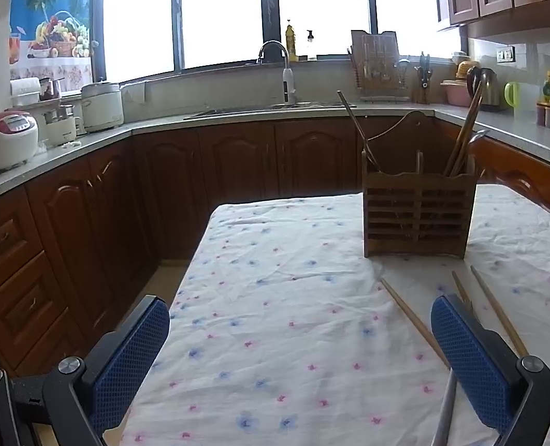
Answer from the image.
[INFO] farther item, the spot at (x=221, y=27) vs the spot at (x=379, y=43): The spot at (x=221, y=27).
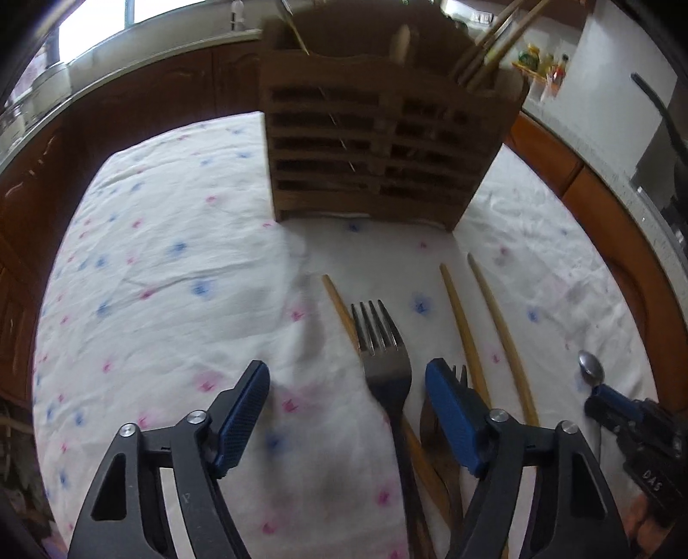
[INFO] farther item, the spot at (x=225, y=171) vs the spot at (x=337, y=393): The spot at (x=225, y=171).
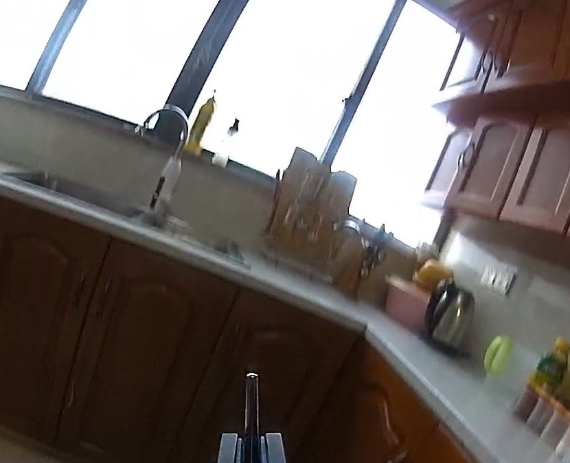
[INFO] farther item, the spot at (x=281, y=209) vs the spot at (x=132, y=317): The spot at (x=281, y=209).
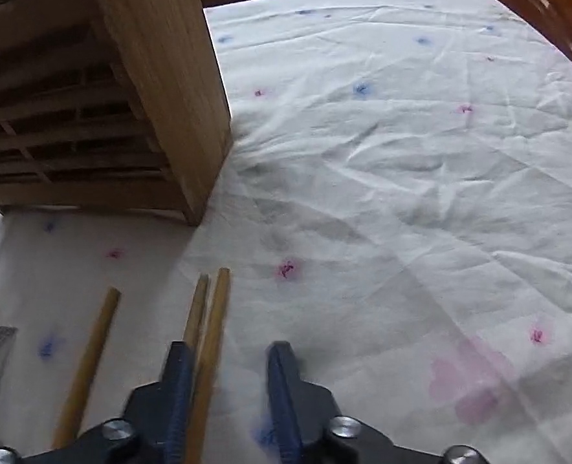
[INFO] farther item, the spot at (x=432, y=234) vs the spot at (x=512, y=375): The spot at (x=432, y=234).
